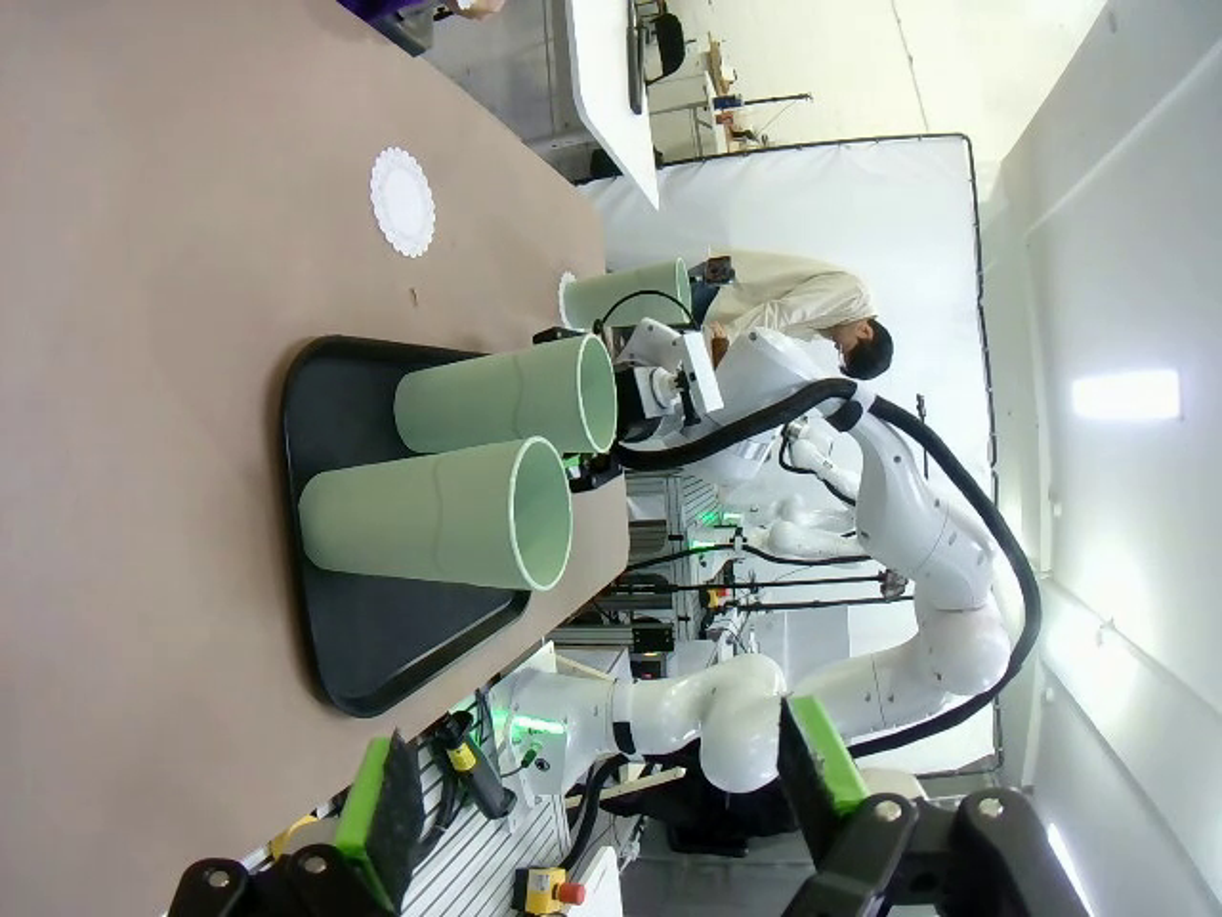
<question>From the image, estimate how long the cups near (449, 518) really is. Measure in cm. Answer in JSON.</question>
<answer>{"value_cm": 17.0}</answer>
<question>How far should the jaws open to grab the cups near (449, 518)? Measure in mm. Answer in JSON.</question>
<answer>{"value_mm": 73}</answer>
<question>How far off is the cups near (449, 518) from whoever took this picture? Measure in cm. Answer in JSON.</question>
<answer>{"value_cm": 36.1}</answer>
